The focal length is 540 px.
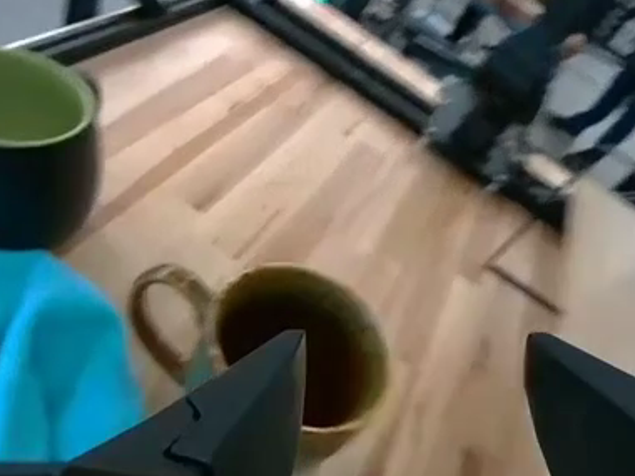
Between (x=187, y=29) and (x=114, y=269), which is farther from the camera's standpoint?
(x=187, y=29)

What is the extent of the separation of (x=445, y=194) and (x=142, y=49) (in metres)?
0.367

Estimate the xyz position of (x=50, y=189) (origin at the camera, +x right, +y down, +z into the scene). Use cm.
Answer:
(-14.9, -2.7, 32.5)

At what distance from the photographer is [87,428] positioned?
300 mm

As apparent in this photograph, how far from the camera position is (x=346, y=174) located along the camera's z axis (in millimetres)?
590

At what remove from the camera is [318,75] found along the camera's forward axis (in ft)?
2.309

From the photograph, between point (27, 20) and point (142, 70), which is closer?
point (142, 70)

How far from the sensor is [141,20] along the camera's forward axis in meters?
0.590

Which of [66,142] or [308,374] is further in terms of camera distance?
[308,374]

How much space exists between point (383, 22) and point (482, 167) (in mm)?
2187

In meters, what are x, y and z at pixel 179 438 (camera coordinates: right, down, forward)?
(-0.016, 0.024, 0.066)

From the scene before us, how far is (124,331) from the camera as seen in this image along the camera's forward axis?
1.127 feet

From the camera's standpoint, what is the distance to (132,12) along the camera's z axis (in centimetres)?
59.0

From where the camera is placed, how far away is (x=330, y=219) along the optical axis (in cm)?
53.1

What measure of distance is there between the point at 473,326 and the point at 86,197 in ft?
1.158

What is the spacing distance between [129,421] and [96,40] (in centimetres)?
37.7

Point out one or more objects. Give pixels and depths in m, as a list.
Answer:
- brown mug (340, 359): 0.323 m

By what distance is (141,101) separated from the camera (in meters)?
0.532
